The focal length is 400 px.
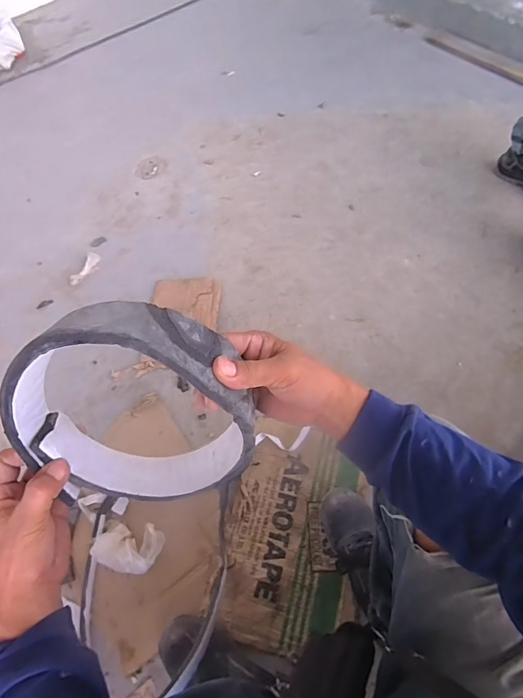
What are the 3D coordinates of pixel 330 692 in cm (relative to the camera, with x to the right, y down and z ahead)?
(7.3, 36.2, 42.7)

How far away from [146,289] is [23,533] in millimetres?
846

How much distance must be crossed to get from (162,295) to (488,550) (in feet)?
2.982

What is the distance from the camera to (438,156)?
1.253m

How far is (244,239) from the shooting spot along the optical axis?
1159 mm

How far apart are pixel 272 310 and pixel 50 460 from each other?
756 millimetres

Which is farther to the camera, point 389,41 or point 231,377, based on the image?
point 389,41

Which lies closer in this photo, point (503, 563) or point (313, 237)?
point (503, 563)

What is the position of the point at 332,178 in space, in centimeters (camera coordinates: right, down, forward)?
(22.2, -53.0, 125.5)

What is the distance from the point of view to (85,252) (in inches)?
46.71

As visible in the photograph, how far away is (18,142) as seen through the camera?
56.17 inches

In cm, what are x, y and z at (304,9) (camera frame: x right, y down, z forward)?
(18.6, -145.6, 173.5)

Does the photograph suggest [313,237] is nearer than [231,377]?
No

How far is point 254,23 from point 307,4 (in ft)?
0.859

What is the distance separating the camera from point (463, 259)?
108.4 cm

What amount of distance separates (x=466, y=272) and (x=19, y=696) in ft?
3.781

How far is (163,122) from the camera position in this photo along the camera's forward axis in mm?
1487

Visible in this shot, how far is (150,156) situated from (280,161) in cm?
44.4

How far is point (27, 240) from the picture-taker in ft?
3.945

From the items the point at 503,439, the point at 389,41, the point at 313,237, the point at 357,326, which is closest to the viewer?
the point at 503,439

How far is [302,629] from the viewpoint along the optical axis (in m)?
0.747

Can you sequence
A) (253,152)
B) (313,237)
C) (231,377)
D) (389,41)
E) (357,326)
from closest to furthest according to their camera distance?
(231,377) → (357,326) → (313,237) → (253,152) → (389,41)

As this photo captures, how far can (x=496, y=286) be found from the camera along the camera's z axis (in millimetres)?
1034
